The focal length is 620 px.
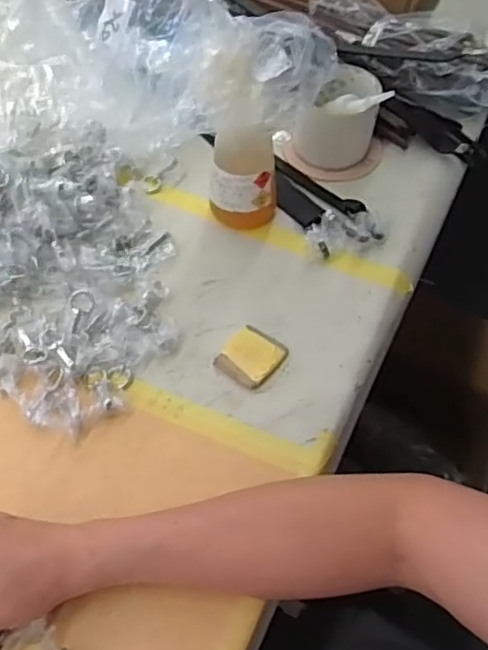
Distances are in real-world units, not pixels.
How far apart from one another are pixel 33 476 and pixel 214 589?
0.172 metres

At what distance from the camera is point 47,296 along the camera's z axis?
1.869ft

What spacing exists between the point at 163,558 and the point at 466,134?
57.8 cm

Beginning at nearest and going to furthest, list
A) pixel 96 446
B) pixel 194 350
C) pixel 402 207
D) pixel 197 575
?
1. pixel 197 575
2. pixel 96 446
3. pixel 194 350
4. pixel 402 207

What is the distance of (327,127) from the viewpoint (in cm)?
65.8

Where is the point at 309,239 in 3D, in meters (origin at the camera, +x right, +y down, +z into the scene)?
(0.062, -0.082, 0.606)

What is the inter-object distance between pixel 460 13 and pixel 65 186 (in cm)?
55.0

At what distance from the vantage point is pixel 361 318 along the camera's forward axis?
0.567 meters

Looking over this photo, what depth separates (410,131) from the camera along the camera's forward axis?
683mm

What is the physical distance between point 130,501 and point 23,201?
30.8 cm

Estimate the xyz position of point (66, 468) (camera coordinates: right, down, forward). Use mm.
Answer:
(-140, 114, 478)

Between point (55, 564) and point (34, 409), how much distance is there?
0.145 m

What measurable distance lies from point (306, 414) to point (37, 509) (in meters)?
0.226

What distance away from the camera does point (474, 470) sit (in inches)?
47.75

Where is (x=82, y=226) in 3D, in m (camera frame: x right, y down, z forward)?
(-0.155, -0.094, 0.589)

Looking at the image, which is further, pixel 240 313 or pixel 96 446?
pixel 240 313

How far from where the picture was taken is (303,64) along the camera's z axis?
19.57 inches

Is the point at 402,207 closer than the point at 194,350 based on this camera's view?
No

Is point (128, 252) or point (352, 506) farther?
point (128, 252)

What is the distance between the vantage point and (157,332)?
0.546 metres

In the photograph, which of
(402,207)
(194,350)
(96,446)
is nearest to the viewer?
(96,446)

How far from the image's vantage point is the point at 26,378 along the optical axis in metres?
0.508

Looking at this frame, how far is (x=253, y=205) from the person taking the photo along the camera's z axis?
0.598 m
